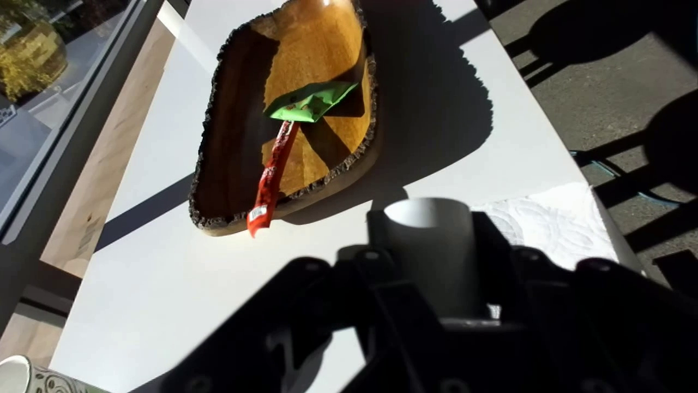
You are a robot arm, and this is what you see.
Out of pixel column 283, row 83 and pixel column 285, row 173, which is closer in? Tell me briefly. Looks like pixel column 285, row 173.
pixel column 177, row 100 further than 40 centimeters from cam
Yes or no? Yes.
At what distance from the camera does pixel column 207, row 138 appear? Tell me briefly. I'd say 54.0 centimeters.
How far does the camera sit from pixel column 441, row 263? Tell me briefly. Depth: 14.5 centimeters.
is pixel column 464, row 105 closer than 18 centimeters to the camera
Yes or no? No.
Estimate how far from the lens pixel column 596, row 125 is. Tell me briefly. Its depth is about 129.3 centimeters.
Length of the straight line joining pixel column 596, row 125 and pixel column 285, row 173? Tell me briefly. Estimated: 120.7 centimeters.
